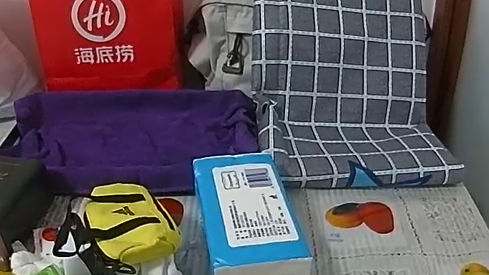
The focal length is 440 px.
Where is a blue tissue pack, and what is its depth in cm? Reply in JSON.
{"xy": [257, 244], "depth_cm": 38.2}
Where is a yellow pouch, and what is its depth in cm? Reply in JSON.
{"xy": [129, 225], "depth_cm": 37.7}
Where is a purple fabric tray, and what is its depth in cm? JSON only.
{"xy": [90, 137], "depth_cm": 63.8}
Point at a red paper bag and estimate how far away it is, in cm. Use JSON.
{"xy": [105, 1], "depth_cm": 62.3}
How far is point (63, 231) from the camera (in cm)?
37.6
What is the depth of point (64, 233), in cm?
37.5
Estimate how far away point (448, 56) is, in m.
0.711
